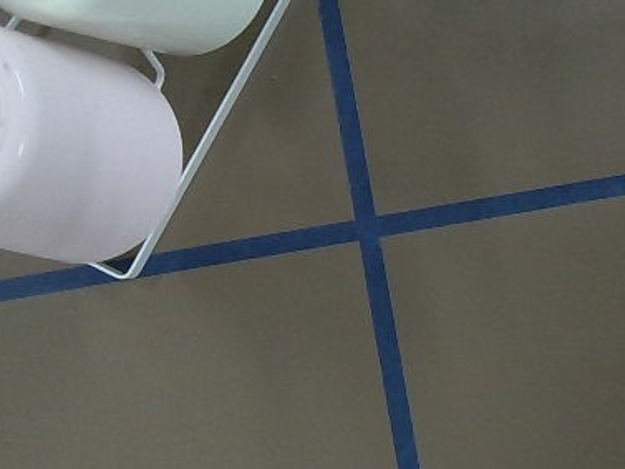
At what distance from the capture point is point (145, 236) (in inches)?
10.78

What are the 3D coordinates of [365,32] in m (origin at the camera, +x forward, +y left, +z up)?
(0.367, -0.025, 0.097)

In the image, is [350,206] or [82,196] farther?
[350,206]

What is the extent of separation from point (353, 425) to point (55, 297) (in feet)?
0.49

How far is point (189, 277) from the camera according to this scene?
0.36m

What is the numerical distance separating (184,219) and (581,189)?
0.19 m

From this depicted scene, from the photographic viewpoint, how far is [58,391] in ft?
1.20

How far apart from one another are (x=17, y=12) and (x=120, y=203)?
63mm

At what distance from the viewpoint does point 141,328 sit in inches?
14.33

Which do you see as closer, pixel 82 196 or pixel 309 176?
pixel 82 196

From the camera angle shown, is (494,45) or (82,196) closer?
(82,196)

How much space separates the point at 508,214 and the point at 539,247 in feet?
0.07

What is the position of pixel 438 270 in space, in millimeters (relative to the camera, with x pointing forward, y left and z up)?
(358, -59, -17)

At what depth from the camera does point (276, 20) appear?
0.37 meters

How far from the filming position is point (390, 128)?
0.36m

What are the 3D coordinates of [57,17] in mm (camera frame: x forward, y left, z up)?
(225, 72, 62)

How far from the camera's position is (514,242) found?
357mm

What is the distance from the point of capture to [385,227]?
36.1 cm

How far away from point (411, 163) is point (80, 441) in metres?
0.20

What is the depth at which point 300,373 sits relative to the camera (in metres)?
0.36
